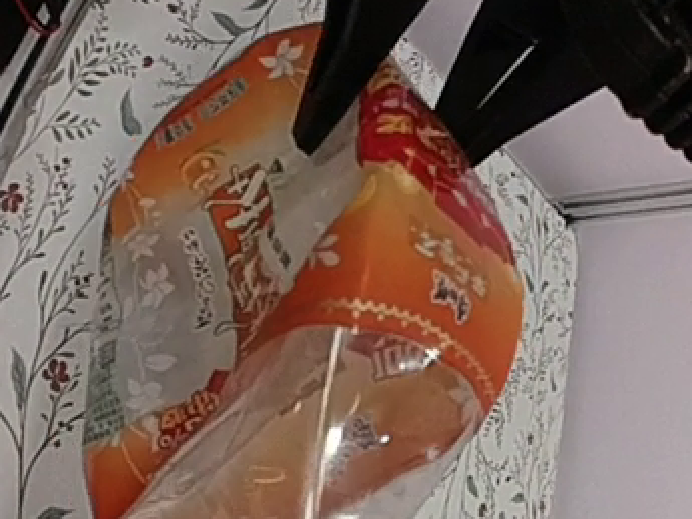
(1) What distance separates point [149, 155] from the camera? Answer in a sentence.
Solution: The z-distance from the camera to point [149, 155] is 212 mm.
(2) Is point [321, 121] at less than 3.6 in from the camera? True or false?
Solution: False.
